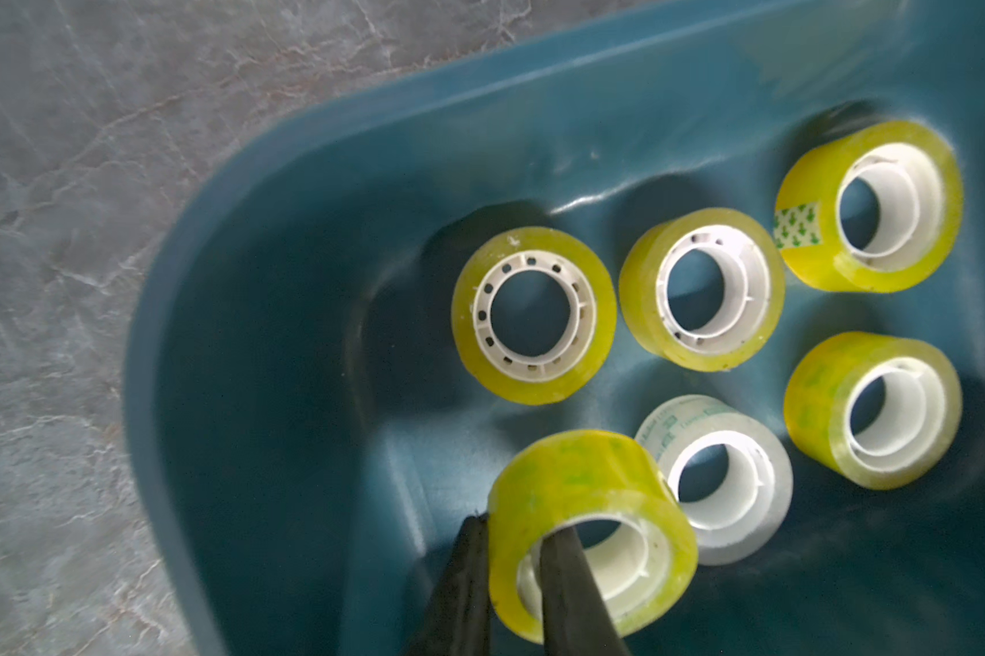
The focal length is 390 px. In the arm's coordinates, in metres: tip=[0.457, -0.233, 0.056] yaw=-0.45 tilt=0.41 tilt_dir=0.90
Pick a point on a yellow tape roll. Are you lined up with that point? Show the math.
Yellow tape roll: pixel (883, 456)
Spot straight below the gripper: (511, 540)
Gap right in the image ≈ 0.131 m
Gap up in the image ≈ 0.005 m
Image right, in the arm's axes = (cos(yaw), sin(yaw)) = (cos(-0.45), sin(-0.45)) = (0.900, -0.435)
Image up, in the arm's axes = (-sin(yaw), cos(yaw)) = (0.435, 0.900)
Move = gap right × image right + gap up × image up = 0.131 × (0.900, -0.435) + 0.005 × (0.435, 0.900) = (0.120, -0.052) m
New position = tip + move = (0.457, -0.233) + (0.120, -0.052) = (0.577, -0.285) m
Distance to move = √(0.120² + (-0.052)²) = 0.131 m
Lined up (within 0.02 m)? 0.131 ≥ 0.02, so no
